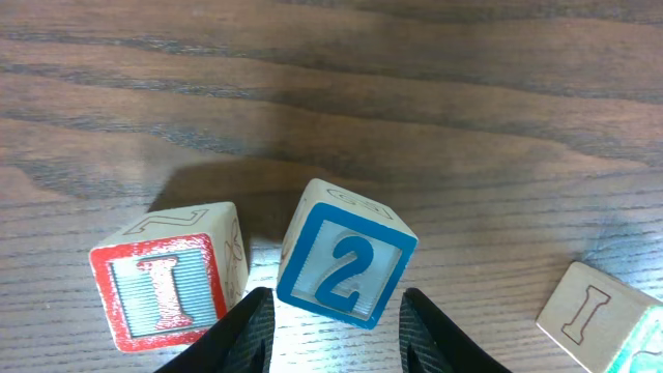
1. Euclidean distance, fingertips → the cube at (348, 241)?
The gap from the gripper tips to the cube at (348, 241) is around 23 millimeters.
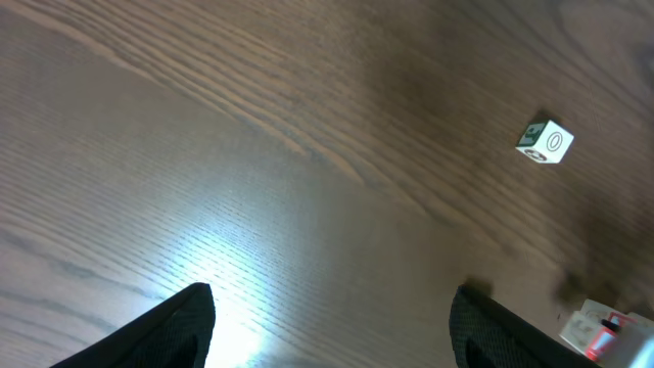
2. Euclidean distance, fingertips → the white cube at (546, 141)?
The gap from the gripper tips to the white cube at (546, 141) is around 306 millimeters.
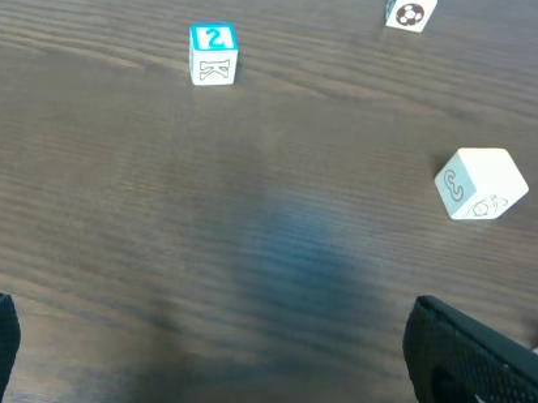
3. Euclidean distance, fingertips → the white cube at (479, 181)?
The gap from the gripper tips to the white cube at (479, 181) is around 199 millimeters.
